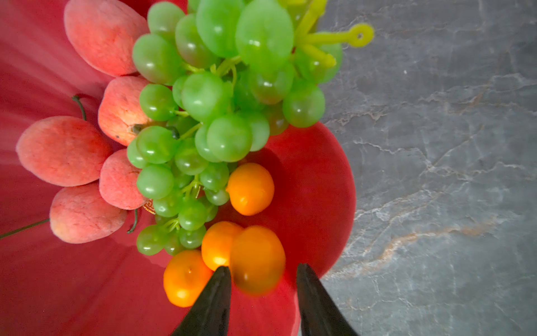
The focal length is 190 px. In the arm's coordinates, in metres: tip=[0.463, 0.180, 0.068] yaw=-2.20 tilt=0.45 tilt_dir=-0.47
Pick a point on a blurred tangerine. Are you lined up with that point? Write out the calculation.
Blurred tangerine: pixel (257, 259)
Spot straight below the gripper: (264, 275)
Gap right in the image ≈ -0.004 m
Gap up in the image ≈ 0.007 m
Image right, in the arm's axes = (cos(yaw), sin(yaw)) = (cos(-2.20), sin(-2.20)) = (-0.589, -0.808)
Image up, in the arm's axes = (-sin(yaw), cos(yaw)) = (0.808, -0.589)
Move = gap right * image right + gap up * image up = -0.004 * (-0.589, -0.808) + 0.007 * (0.808, -0.589) = (0.008, -0.001) m
Target = tip + move = (0.463, 0.180) + (0.008, -0.001) = (0.471, 0.179) m
Length of the move = sqrt(0.008^2 + (-0.001)^2) = 0.008 m
Lined up (within 0.02 m)? 0.008 < 0.02, so yes
